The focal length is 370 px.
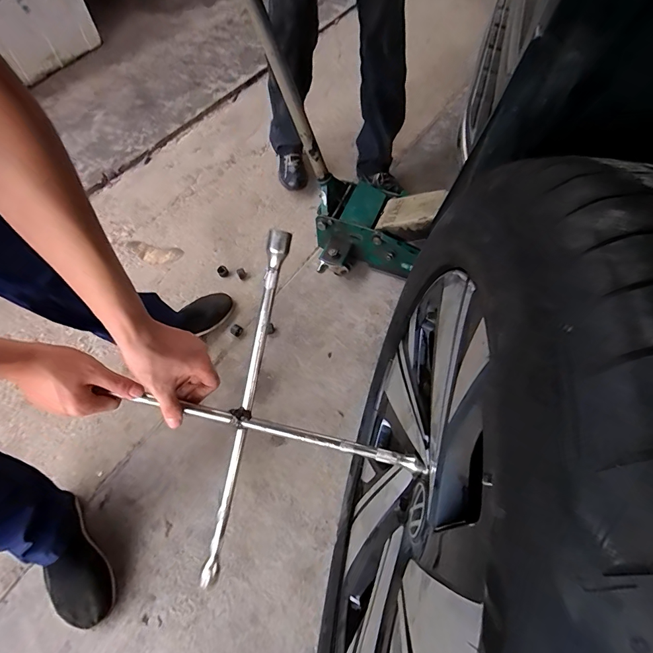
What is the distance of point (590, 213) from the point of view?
0.566 feet

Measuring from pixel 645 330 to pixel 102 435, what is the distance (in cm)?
100.3

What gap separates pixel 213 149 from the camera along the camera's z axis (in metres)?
1.365

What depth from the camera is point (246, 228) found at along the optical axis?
1.183m

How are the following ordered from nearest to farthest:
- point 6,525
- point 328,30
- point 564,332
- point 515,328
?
point 564,332 → point 515,328 → point 6,525 → point 328,30

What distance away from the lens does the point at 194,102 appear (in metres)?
1.476

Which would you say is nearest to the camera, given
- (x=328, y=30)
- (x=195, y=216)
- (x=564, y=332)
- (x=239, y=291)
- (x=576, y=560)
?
(x=576, y=560)

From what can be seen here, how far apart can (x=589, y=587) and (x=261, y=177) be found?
4.463 feet

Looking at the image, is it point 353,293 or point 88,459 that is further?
point 353,293

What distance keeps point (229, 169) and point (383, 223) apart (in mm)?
672

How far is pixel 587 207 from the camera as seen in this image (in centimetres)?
17.6

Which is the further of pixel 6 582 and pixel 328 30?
pixel 328 30

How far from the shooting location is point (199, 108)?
146.3 cm

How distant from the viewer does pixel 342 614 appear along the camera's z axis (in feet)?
1.772

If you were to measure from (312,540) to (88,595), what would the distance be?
1.385 feet

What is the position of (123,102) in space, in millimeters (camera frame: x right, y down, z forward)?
(-813, -897, 1480)

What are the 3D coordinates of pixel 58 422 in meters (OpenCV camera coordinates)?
(-0.640, 0.228, 0.885)

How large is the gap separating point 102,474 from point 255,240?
2.403 feet

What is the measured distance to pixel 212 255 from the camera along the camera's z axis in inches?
44.44

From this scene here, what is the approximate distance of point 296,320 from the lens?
3.322 ft

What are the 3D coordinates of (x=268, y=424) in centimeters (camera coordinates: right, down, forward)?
(-7.4, 12.6, 47.4)

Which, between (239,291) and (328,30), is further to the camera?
(328,30)

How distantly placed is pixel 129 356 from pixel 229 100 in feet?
4.743
